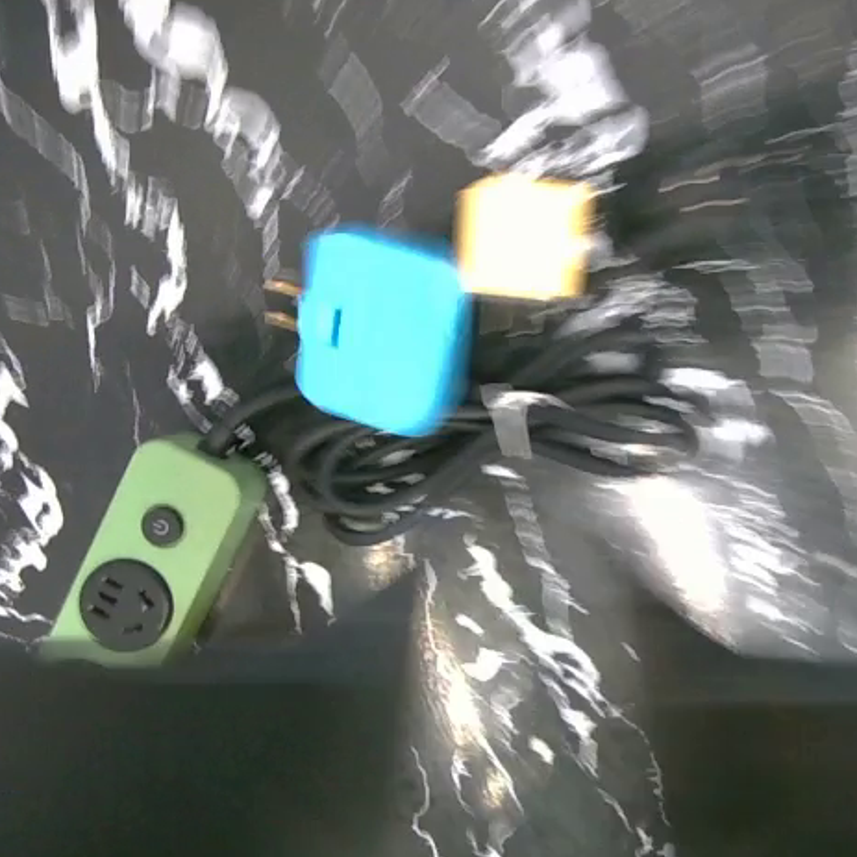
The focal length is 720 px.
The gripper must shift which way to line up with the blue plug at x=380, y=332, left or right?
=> Left
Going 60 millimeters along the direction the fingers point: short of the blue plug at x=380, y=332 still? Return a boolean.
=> True
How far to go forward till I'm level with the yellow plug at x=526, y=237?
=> 160 millimeters
